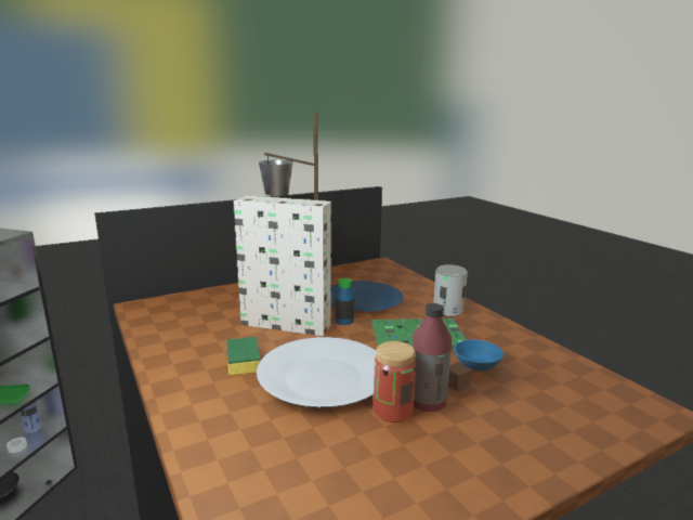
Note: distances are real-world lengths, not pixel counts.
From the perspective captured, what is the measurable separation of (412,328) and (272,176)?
1.713 ft

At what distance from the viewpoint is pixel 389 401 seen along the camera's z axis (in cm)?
81.3

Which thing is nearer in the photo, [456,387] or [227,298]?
[456,387]

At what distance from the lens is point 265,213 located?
41.85 inches

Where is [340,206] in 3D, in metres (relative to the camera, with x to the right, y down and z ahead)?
(-0.018, -0.166, 1.570)

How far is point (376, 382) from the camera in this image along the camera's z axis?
823 mm

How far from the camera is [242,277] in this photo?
44.33 inches

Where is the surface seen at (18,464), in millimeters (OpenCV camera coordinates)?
(-1106, 689, 1715)

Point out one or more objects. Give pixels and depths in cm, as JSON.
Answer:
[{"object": "bottle", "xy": [344, 302], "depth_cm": 115.2}, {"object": "jar", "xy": [394, 381], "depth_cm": 80.0}, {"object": "plate", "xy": [318, 372], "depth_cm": 96.8}, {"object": "sponge", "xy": [243, 355], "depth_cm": 97.0}]

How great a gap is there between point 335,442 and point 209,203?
812mm

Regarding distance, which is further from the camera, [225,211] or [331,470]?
[225,211]

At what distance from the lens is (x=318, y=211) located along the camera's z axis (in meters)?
1.031

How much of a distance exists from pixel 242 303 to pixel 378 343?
323mm

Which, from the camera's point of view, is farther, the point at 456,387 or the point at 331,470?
the point at 456,387

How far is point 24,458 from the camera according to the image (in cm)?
173.4

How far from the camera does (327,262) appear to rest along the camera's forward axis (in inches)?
43.17

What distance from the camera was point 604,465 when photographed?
74.2 centimetres

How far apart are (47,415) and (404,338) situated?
5.097 ft
